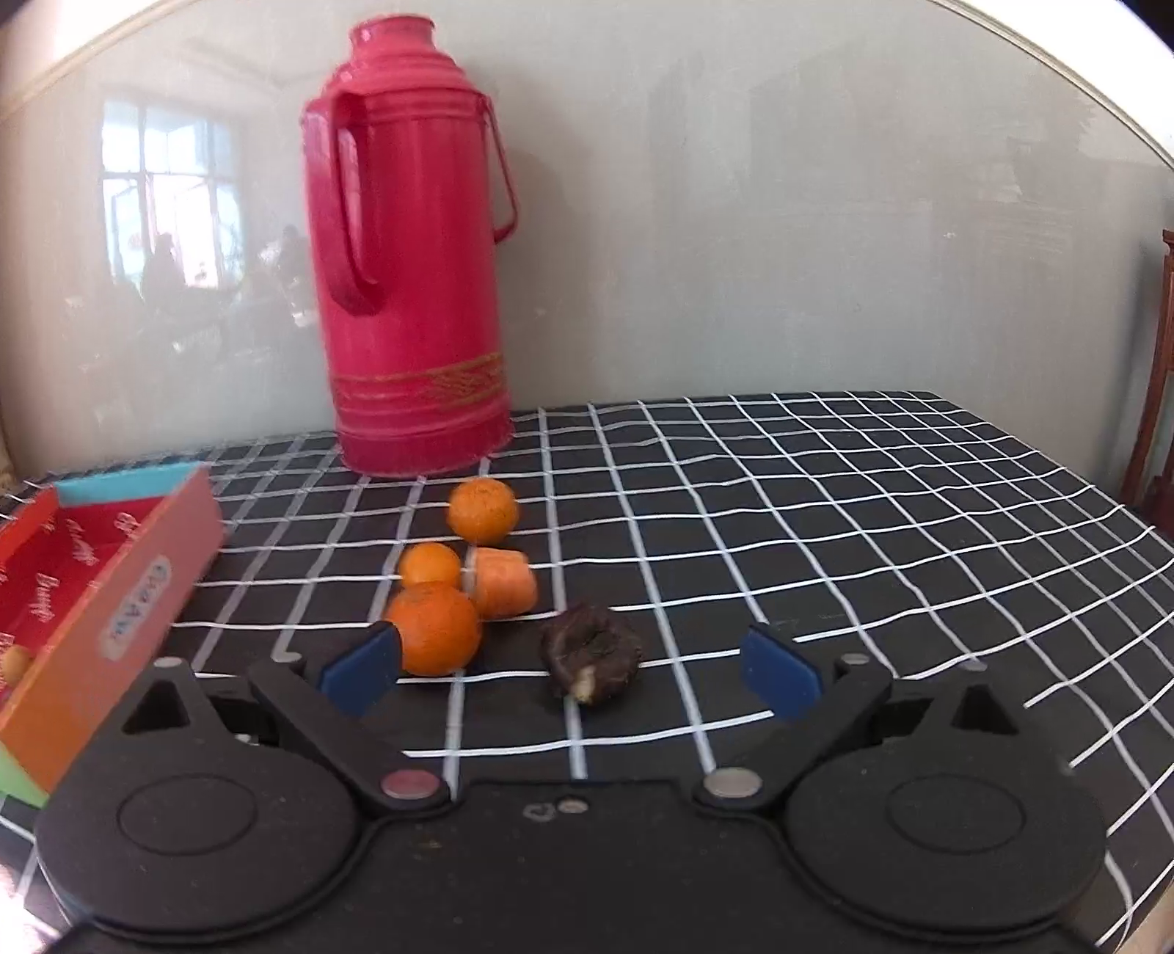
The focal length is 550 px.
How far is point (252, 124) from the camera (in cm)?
37.2
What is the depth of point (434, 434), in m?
0.389
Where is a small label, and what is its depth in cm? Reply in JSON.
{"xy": [136, 607], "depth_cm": 20.7}
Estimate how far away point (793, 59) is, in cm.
39.0
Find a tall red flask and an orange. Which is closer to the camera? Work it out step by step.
Tall red flask: pixel (393, 137), depth ≈ 28.5 cm
Orange: pixel (438, 621), depth ≈ 20.8 cm
Comparison: 20.8 < 28.5
Closer to the camera: orange
